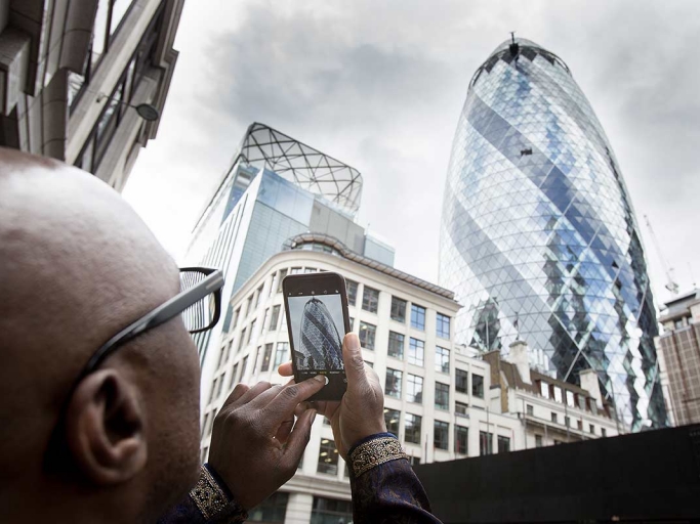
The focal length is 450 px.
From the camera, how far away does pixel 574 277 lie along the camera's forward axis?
72.8 meters

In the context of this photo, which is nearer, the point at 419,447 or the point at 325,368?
the point at 325,368

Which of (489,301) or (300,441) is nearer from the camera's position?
(300,441)

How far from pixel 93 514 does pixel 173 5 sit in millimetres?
15281

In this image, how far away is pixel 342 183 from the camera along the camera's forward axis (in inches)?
2640

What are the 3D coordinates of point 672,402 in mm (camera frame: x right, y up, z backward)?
(31198, -13610, -42818)

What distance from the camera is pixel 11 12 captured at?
19.3 feet

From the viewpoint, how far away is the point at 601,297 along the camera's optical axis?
72.1 metres

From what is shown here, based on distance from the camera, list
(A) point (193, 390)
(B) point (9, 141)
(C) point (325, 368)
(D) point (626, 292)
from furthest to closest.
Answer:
(D) point (626, 292) > (B) point (9, 141) > (C) point (325, 368) > (A) point (193, 390)

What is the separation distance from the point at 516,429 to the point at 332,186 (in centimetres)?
4314

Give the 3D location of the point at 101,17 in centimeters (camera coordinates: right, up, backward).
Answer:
(-478, 471, -881)

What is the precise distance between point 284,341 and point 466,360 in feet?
50.3

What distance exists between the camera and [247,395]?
1.65m

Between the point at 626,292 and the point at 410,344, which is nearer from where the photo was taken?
the point at 410,344

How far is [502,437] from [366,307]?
586 inches

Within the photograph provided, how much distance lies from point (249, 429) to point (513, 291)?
255 ft

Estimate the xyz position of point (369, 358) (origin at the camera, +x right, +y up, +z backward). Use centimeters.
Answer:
(134, -662, -3081)

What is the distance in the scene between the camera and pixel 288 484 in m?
26.7

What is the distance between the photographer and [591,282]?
72.4 metres

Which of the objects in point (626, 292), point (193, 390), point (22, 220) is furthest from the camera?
point (626, 292)

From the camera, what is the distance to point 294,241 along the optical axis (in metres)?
36.2

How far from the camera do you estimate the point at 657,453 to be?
9.18 m

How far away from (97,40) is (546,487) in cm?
1436
